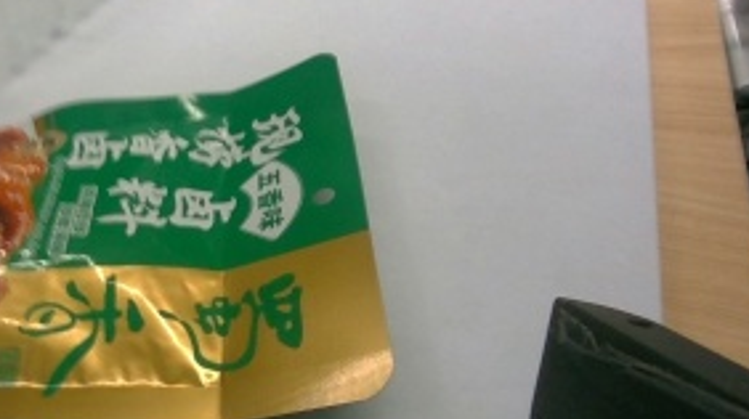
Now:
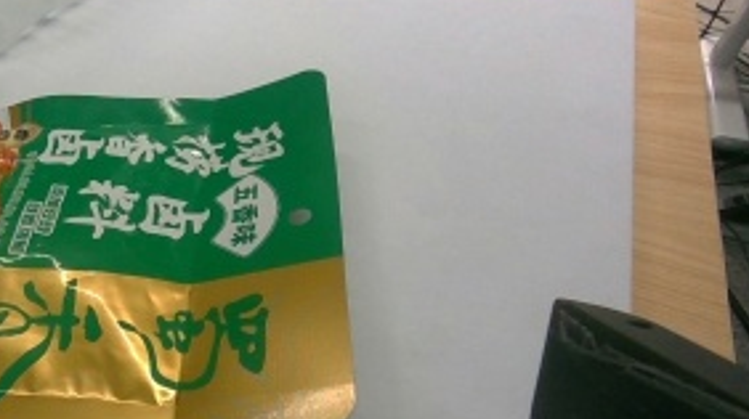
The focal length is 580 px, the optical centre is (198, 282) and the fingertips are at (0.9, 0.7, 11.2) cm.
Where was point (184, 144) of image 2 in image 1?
[205, 137]
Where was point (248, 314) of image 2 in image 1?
[282, 293]
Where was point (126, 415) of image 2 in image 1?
[174, 398]
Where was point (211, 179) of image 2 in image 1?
[234, 168]
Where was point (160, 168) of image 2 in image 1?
[184, 162]
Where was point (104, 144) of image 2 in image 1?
[128, 144]
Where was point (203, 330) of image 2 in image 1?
[240, 312]
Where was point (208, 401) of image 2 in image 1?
[252, 379]
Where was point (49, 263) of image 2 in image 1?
[85, 262]
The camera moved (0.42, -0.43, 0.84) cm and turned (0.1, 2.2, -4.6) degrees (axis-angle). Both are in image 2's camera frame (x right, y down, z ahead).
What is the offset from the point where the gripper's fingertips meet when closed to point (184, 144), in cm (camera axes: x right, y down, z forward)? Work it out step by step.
In image 1: (205, 137)
Lens distortion: small
Without the rotation = (205, 137) rotated by (-0.1, -2.2, 4.6) degrees = (194, 138)
Disparity in x = 194 - 184 = 10 px
Pixels from centre = 194 - 198 = -4 px
Depth = (focal length * move right - pixels from centre * move ahead) / disparity = (580 * 0.42 - (-4) * 0.84) / 10 = (243.6 - (-3.36)) / 10 = 246.96 / 10 = 24.7 cm
Right of the camera = (x - centre x) * depth / focal length = (184 - 198) * 24.7 / 580 = -0.6 cm
Down from the camera = (y - centre y) * depth / focal length = (144 - 282) * 24.7 / 580 = -5.9 cm
From the fingertips = (right, down, depth) - fingertips = (-0.6, -5.9, 24.7) - (0.9, 0.7, 11.2) = (-1.5, -6.6, 13.5) cm
Is that point where the fingertips would close? no
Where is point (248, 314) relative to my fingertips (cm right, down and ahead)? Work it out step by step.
In image 1: (282, 293)
Lens distortion: small
Without the rotation = (282, 293) rotated by (-0.1, -2.2, 4.6) degrees = (258, 300)
Disparity in y = 300 - 314 = -14 px
Pixels from centre = 300 - 282 = 18 px
Depth = (focal length * move down - pixels from centre * move ahead) / disparity = (580 * (-0.43) - 18 * 0.84) / (-14) = (-249.4 - 15.12) / (-14) = -264.52 / (-14) = 18.9 cm
Right of the camera = (x - centre x) * depth / focal length = (248 - 198) * 18.9 / 580 = 1.6 cm
Down from the camera = (y - centre y) * depth / focal length = (314 - 282) * 18.9 / 580 = 1.0 cm
From the fingertips = (right, down, depth) - fingertips = (1.6, 1.0, 18.9) - (0.9, 0.7, 11.2) = (0.7, 0.3, 7.7) cm
Is that point where the fingertips would close? no
